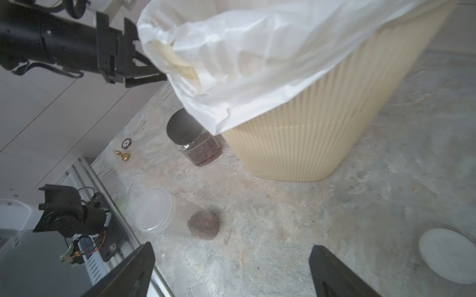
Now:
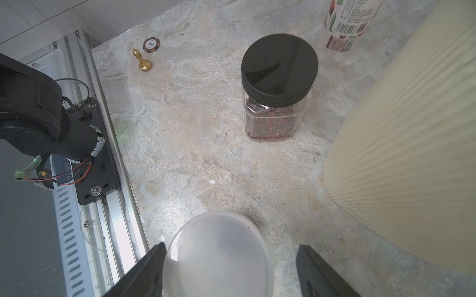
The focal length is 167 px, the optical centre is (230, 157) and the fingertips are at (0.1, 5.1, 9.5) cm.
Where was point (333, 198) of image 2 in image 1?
[254, 174]
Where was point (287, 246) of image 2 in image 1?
[238, 217]
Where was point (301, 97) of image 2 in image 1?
[200, 131]
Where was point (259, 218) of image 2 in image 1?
[217, 210]
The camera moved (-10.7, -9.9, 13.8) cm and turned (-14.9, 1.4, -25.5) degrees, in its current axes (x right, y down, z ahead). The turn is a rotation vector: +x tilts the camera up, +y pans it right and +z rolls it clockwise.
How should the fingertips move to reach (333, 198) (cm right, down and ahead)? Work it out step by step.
In image 1: (254, 174)
Lens distortion: small
With the camera's turn undone = (254, 174) rotated by (14.9, -1.4, 25.5) degrees = (250, 140)
Parallax in x = 250 − 333 = -83 px
Pixels from centre = 250 − 230 = 20 px
Depth = (focal length × move right − pixels from centre × move ahead) ÷ parallax = (167 × (-10.7) − 20 × 13.8) ÷ (-83) = (-1786.9 − 276) ÷ (-83) = -2062.9 ÷ (-83) = 24.9 cm
Right of the camera ≈ 15.4 cm
Down from the camera ≈ 5.8 cm
Offset = (right, down, depth) − fingertips = (15.4, 5.8, 24.9) − (0.1, 5.1, 9.5) = (15.3, 0.7, 15.4) cm
Would closing now pinch that exact spot? no
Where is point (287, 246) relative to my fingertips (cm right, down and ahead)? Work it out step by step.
In image 1: (238, 217)
Lens distortion: small
With the camera's turn undone = (238, 217) rotated by (14.9, -1.4, 25.5) degrees = (218, 169)
Parallax in y = 169 − 246 = -77 px
Pixels from centre = 169 − 157 = 12 px
Depth = (focal length × move down − pixels from centre × move ahead) ÷ parallax = (167 × (-9.9) − 12 × 13.8) ÷ (-77) = (-1653.3 − 165.6) ÷ (-77) = -1818.9 ÷ (-77) = 23.6 cm
Right of the camera ≈ 8.1 cm
Down from the camera ≈ 11.8 cm
Offset = (right, down, depth) − fingertips = (8.1, 11.8, 23.6) − (0.1, 5.1, 9.5) = (8.0, 6.7, 14.1) cm
Would closing now pinch that exact spot? no
